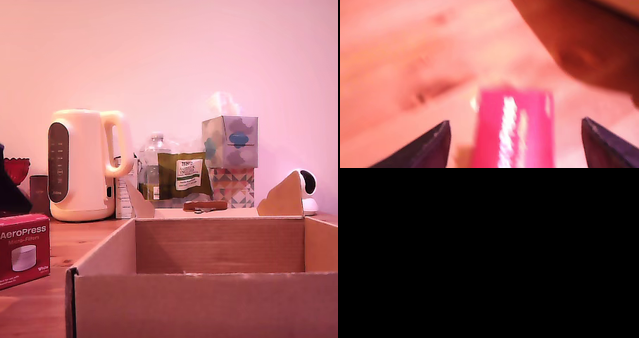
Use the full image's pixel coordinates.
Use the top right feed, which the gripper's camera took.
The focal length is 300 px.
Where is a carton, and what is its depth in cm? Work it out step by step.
Pixel: (511, 155)
Opposite edges: (472, 153), (552, 153)
Apparent span = 552 − 472 = 80 px
True span ≈ 3.7 cm
Distance from the camera = focal length × true span ÷ apparent span = 300 × 3.7 ÷ 80 = 13.9 cm
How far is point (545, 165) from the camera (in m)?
0.135
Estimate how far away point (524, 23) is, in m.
0.291
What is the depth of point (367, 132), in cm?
22.0
